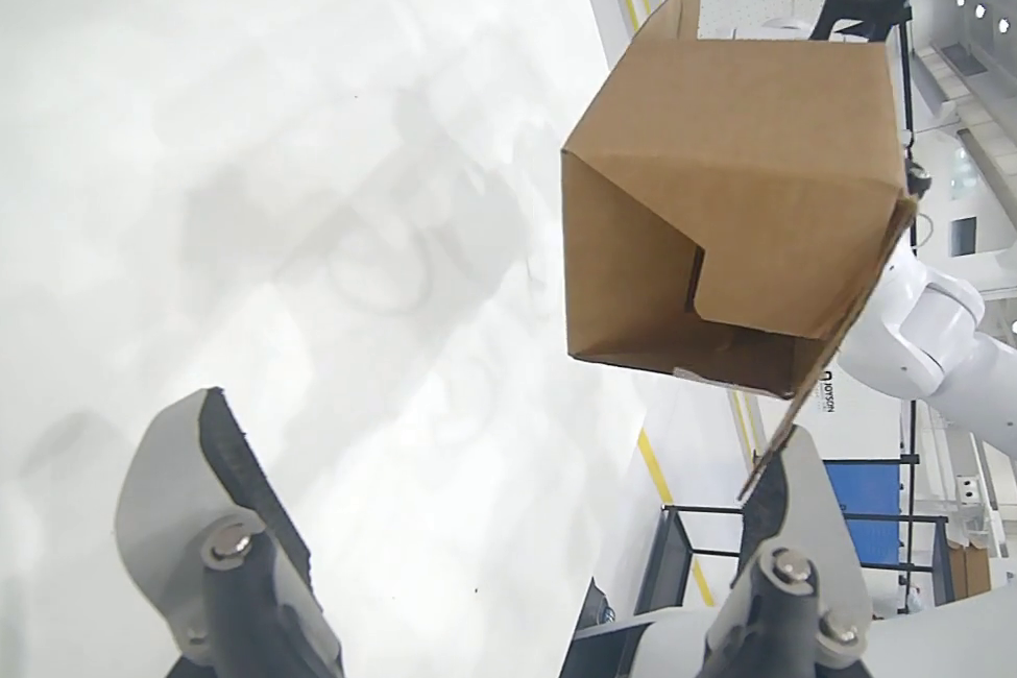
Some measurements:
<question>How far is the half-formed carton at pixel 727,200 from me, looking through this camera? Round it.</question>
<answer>12 cm.</answer>
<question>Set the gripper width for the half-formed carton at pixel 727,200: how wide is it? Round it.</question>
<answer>8 cm.</answer>
